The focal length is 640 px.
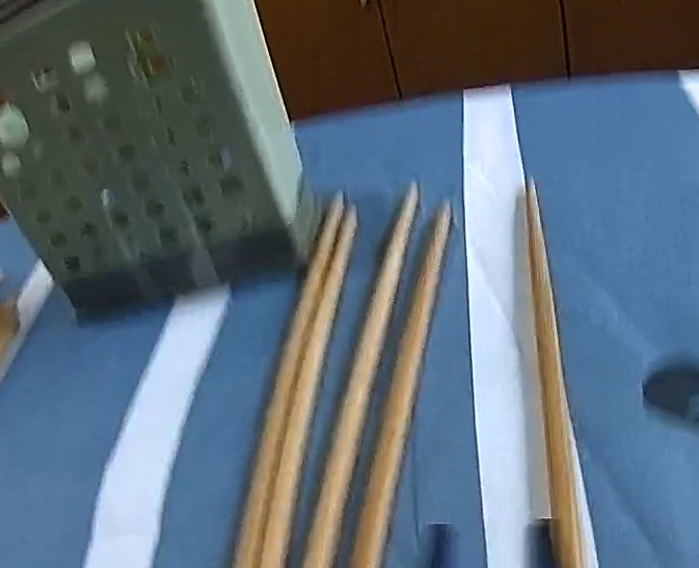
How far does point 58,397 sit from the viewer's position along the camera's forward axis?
261 mm

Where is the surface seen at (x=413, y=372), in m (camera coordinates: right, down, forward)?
(0.021, 0.028, 0.204)

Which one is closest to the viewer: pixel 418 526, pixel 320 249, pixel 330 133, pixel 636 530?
pixel 636 530

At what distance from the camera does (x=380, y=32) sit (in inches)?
51.43

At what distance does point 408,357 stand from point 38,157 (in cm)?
17.3

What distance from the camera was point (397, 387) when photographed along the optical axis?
199 millimetres

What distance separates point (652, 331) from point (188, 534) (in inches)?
6.40

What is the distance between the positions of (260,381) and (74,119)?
0.126 metres

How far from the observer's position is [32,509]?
0.700ft

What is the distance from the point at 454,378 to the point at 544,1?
49.74 inches

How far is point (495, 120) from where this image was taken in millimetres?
337

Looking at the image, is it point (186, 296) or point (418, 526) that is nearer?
point (418, 526)

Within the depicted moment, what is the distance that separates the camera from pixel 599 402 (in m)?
0.177

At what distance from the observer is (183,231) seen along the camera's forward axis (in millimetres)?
265

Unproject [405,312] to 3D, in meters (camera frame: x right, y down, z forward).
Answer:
(0.020, 0.010, 0.233)

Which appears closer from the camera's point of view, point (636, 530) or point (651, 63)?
point (636, 530)

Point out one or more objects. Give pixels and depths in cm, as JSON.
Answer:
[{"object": "holder", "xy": [132, 144], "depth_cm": 23.9}]

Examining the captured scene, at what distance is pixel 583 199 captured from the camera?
0.856 ft
